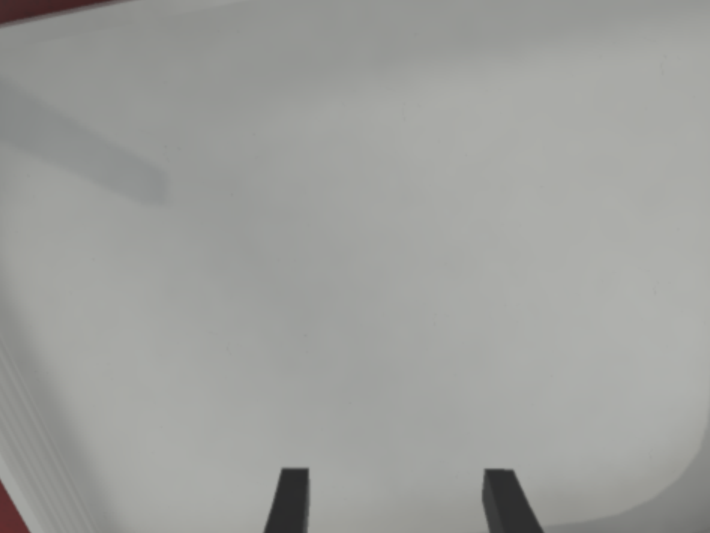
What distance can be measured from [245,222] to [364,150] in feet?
0.132

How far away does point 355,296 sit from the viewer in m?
0.198

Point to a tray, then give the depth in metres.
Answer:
[388,260], 0.193 metres

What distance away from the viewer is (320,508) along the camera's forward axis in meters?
0.241

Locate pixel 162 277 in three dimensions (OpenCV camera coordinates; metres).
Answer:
(-0.058, 0.003, 0.196)

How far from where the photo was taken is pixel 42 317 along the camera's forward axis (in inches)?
7.99

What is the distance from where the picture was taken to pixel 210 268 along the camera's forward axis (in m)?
0.194

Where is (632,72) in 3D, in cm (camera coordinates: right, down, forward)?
(7.0, -4.9, 16.7)

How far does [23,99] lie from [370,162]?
0.094 metres

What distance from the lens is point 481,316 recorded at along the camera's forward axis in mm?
201

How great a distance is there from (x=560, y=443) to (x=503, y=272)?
71mm

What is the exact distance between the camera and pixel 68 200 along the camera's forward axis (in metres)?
0.184

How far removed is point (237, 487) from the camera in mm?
236

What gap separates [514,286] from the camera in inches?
7.73
